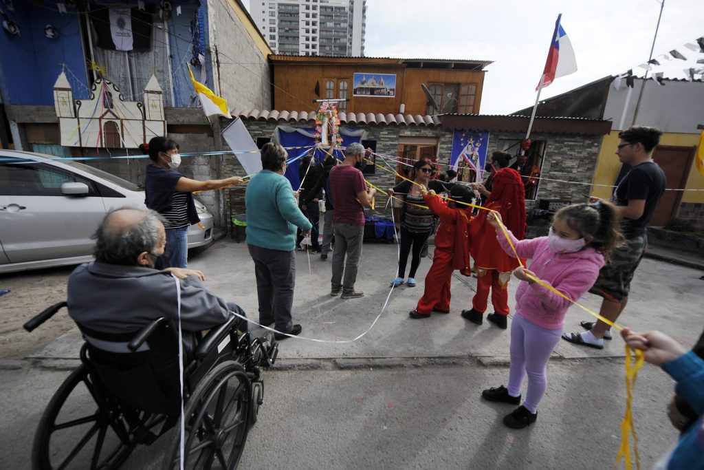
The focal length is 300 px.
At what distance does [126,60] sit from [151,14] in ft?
3.73

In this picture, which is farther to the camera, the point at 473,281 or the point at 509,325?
the point at 473,281

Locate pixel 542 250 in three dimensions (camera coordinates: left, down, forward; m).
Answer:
(-1.27, 0.10, 2.01)

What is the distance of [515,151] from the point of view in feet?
27.9

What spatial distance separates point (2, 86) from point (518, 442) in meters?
10.3

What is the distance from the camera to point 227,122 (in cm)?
666

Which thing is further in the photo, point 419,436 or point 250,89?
point 250,89

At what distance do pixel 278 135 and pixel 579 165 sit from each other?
7.69 m

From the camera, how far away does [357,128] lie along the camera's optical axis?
291 inches

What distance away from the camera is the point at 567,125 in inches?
296

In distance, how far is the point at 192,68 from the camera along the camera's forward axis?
6.55 meters

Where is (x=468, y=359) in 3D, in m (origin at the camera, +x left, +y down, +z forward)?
(-1.05, 1.13, 2.74)

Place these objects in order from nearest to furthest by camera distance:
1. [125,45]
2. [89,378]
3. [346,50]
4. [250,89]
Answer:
[89,378] → [125,45] → [250,89] → [346,50]

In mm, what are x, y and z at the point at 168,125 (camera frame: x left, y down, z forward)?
(3987, -2378, 6590)

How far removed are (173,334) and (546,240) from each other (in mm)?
2256

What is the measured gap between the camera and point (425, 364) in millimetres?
2666

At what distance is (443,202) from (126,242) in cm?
277

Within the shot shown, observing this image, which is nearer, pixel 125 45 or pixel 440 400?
pixel 440 400

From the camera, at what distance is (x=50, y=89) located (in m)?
6.67

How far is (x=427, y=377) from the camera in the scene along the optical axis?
98.8 inches

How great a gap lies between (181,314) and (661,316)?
5.31 m

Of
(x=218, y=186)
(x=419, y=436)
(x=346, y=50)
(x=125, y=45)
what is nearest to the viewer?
(x=419, y=436)

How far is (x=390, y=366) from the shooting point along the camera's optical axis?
8.61 feet
